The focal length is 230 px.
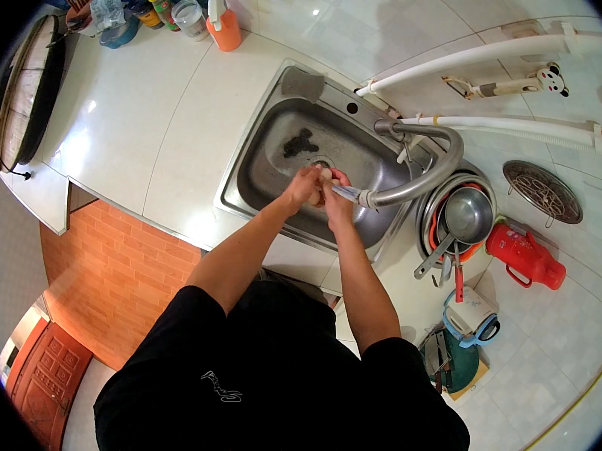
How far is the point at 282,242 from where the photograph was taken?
0.76 meters

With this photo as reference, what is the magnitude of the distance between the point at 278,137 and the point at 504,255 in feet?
3.29

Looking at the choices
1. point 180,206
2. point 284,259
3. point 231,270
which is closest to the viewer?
point 231,270

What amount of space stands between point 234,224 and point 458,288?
2.236 ft

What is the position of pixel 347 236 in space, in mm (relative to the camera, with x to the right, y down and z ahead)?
(95, 22, 469)

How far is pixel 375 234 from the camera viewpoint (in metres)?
0.73

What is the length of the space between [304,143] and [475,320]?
0.95m

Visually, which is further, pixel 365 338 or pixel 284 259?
pixel 284 259

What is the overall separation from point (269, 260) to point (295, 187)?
0.28 m

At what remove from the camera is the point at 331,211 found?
0.50m

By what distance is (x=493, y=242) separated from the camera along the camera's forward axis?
29.09 inches

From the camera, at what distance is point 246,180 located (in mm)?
748

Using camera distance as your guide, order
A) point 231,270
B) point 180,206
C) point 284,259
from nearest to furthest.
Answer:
1. point 231,270
2. point 180,206
3. point 284,259

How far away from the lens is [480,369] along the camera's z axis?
63.3cm

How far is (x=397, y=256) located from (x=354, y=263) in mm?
361

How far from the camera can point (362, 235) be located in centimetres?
77.4

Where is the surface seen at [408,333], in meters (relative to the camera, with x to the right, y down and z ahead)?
(0.498, 0.511, 0.916)

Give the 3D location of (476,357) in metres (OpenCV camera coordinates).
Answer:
(0.758, 0.589, 0.674)

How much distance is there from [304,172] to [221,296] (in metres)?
0.31

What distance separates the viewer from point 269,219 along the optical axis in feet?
1.40

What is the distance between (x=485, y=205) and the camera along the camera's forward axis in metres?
0.56

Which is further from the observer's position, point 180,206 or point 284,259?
point 284,259

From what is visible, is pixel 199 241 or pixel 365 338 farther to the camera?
pixel 199 241
